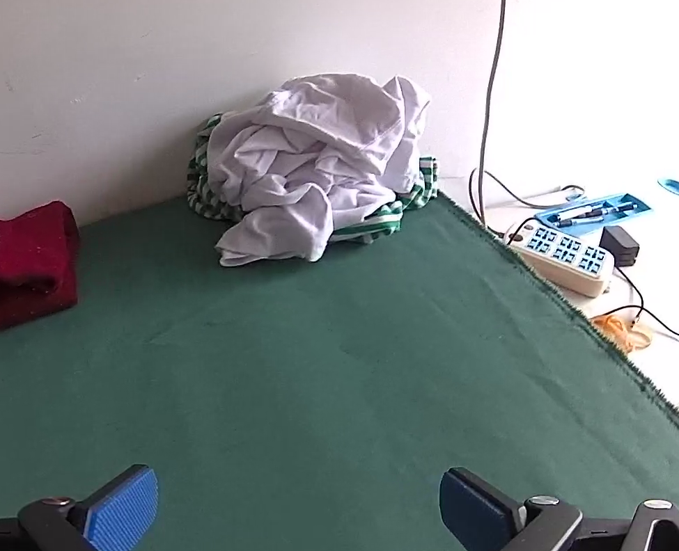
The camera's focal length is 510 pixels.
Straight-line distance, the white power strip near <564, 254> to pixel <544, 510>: 671mm.
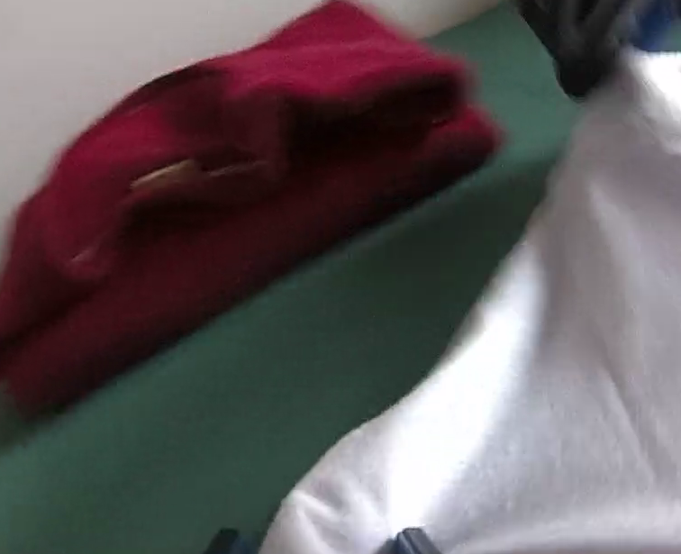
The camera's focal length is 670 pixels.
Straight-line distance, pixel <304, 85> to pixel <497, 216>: 89mm.
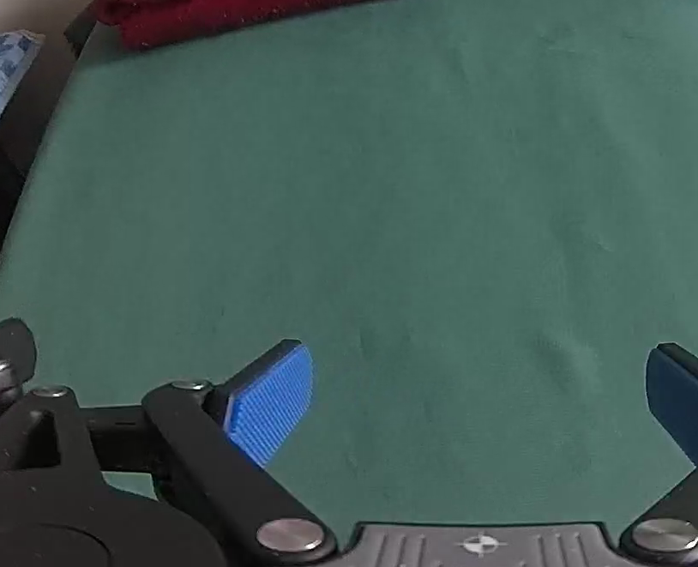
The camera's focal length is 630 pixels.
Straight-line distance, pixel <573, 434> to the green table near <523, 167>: 158mm.
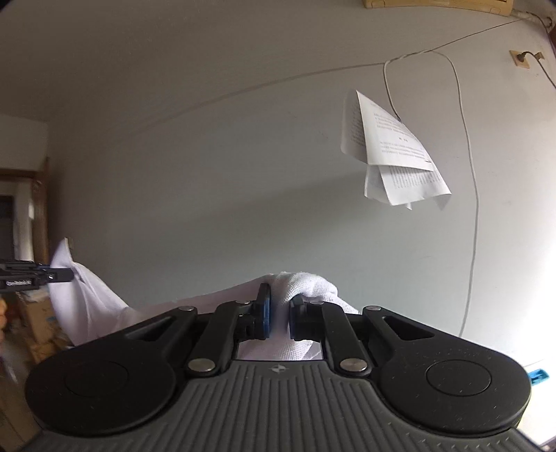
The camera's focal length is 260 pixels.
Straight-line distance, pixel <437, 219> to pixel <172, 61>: 1394mm.
